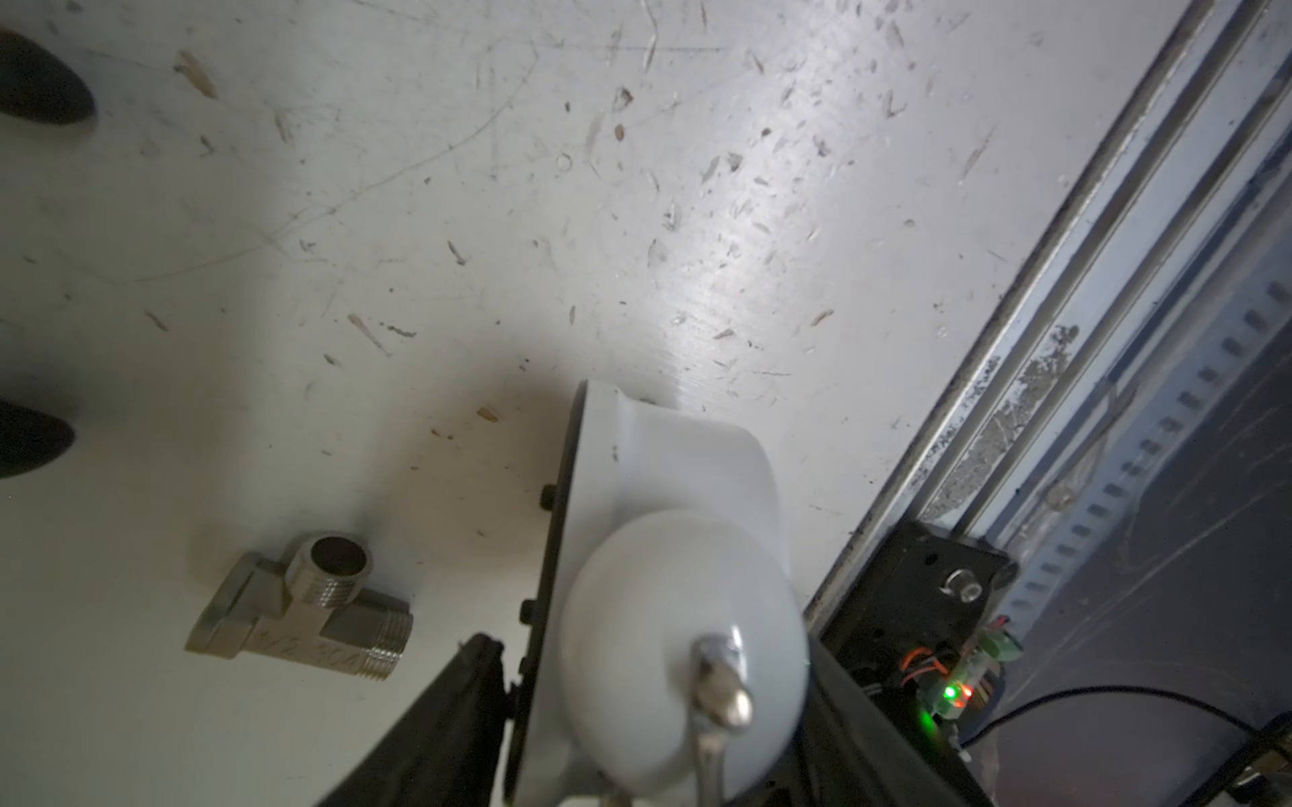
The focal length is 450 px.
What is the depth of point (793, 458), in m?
0.165
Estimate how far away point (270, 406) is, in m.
0.124
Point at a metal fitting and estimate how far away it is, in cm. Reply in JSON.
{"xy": [298, 612], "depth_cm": 13.4}
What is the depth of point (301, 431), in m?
0.128
